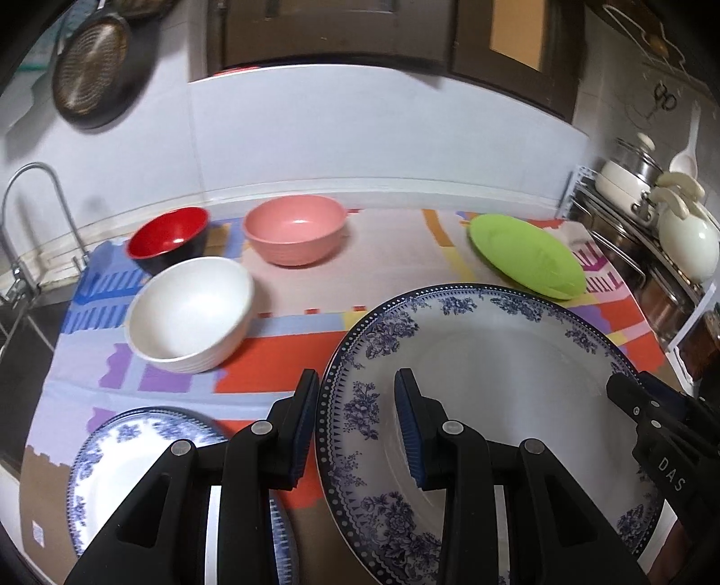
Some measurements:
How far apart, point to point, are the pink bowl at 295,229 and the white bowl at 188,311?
The actual distance between the pink bowl at 295,229 and the white bowl at 188,311 is close to 18.0 centimeters.
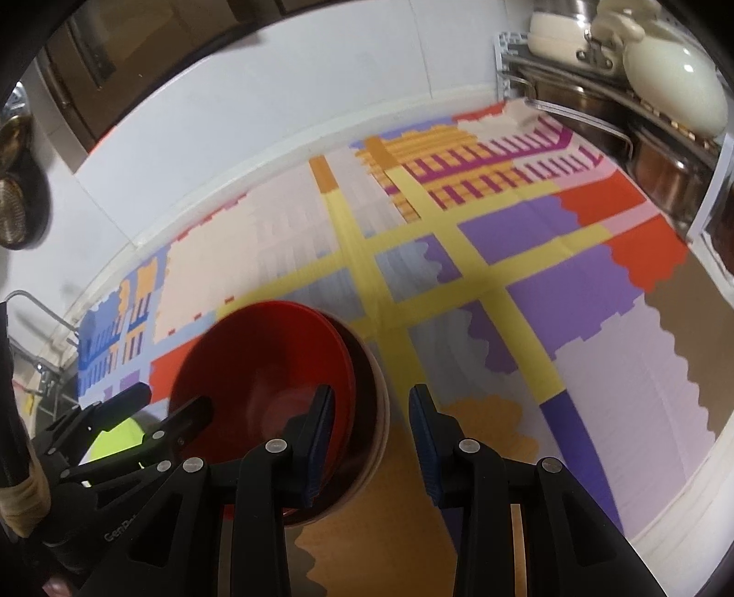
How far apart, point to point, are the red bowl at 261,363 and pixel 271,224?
The actual distance between the red bowl at 261,363 and pixel 271,224 is close to 22.2 centimeters.
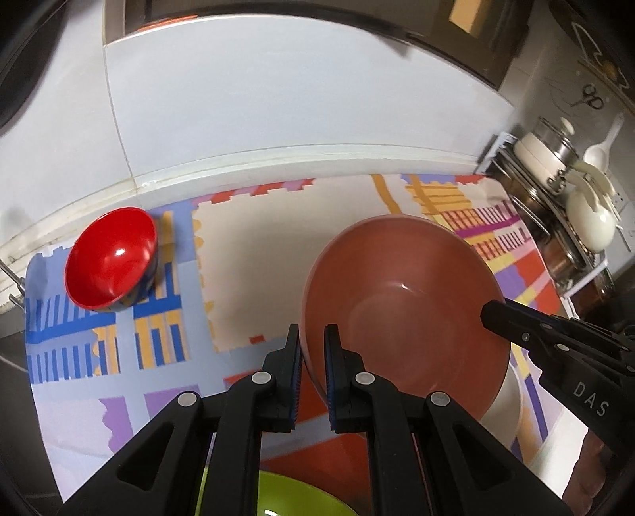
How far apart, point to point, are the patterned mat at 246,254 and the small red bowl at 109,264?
The actual distance between the patterned mat at 246,254 and the small red bowl at 109,264 is close to 16.8 centimeters.
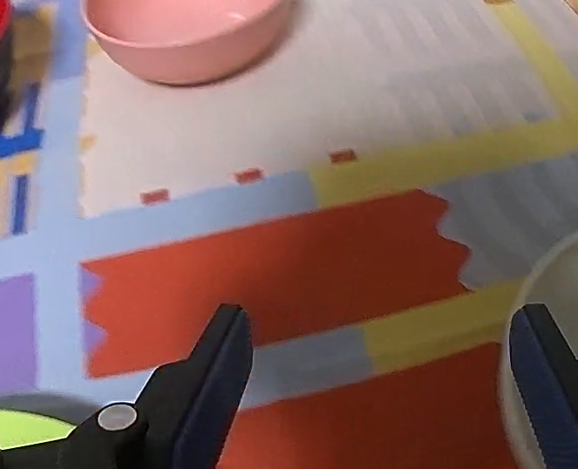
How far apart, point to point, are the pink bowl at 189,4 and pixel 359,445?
The actual distance between the pink bowl at 189,4 and pixel 359,445 is close to 27.4 centimeters.
